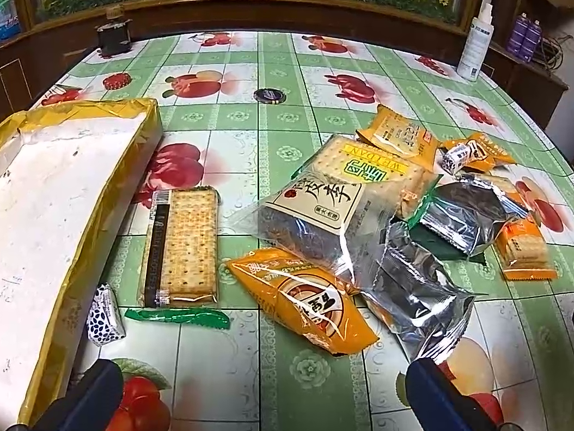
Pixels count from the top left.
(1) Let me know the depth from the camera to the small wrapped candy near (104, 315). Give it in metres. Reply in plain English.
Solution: The estimated depth of the small wrapped candy near (104, 315) from the camera is 0.176 m.
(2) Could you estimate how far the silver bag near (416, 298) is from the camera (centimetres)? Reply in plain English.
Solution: The camera sees the silver bag near (416, 298) at a depth of 17.8 cm.
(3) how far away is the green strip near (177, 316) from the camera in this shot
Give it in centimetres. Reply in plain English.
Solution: The green strip near (177, 316) lies at roughly 18.2 cm from the camera.
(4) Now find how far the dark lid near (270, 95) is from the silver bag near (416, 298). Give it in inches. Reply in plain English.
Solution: The direct distance between the silver bag near (416, 298) and the dark lid near (270, 95) works out to 11.4 in.
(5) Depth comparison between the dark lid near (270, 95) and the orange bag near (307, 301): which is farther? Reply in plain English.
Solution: From the camera's viewpoint, the farther of the dark lid near (270, 95) and the orange bag near (307, 301) is the dark lid.
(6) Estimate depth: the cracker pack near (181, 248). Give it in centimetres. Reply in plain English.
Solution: The cracker pack near (181, 248) lies at roughly 20.2 cm from the camera.
